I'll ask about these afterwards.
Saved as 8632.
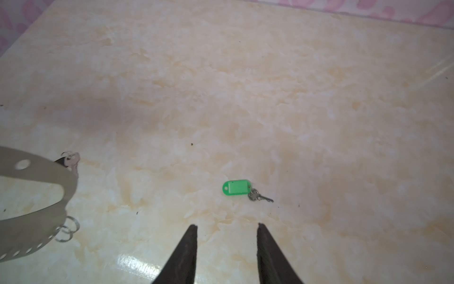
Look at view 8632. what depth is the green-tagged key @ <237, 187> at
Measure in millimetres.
~265 mm

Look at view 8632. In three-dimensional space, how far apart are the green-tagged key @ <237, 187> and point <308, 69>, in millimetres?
~281 mm

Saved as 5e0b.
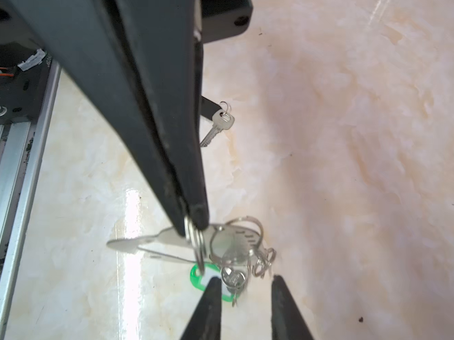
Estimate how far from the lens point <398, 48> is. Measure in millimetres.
~311 mm

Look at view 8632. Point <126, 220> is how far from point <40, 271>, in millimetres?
~142 mm

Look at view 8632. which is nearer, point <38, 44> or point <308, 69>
point <308, 69>

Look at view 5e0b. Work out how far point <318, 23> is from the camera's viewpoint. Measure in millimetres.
~339 mm

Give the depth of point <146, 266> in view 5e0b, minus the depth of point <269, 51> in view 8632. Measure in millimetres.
-139 mm

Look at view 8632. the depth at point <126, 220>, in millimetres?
~263 mm

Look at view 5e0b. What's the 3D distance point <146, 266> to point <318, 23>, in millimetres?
~386 mm

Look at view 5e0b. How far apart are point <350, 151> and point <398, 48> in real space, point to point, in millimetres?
~191 mm

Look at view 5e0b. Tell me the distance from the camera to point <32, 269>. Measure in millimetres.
~233 mm

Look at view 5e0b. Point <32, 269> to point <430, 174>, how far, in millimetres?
~416 mm

